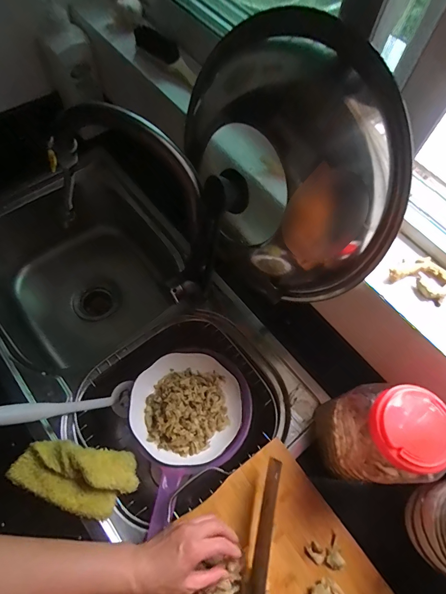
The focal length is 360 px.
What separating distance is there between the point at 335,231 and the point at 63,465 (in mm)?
506

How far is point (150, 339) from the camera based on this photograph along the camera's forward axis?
0.658 m

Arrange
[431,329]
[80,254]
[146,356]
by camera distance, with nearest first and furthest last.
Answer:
[431,329] → [146,356] → [80,254]

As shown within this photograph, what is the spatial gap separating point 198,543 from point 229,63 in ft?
1.932

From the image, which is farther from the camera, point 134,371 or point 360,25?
point 134,371

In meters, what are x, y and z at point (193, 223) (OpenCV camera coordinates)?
(-0.039, -0.099, 0.476)

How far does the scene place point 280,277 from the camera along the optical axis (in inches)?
21.60

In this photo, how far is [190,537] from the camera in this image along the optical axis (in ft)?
1.420

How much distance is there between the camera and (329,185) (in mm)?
456

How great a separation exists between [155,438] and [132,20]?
2.364 ft

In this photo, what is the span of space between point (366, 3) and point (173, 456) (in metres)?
0.637

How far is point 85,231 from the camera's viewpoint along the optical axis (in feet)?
2.950

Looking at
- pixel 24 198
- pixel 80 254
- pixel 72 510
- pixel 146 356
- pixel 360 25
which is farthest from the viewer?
pixel 80 254

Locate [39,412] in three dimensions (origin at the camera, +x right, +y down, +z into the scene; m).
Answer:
(-0.275, 0.173, 0.533)

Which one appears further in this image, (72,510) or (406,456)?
(72,510)

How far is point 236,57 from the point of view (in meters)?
0.436

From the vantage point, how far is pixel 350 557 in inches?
19.61

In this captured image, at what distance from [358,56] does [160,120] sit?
519 mm

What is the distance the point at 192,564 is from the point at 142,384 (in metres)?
0.280

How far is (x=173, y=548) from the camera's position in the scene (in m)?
0.418

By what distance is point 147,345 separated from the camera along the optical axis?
656 mm

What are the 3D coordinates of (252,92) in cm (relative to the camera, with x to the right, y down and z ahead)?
(3.8, -26.0, 45.2)

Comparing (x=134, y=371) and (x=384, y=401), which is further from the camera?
(x=134, y=371)
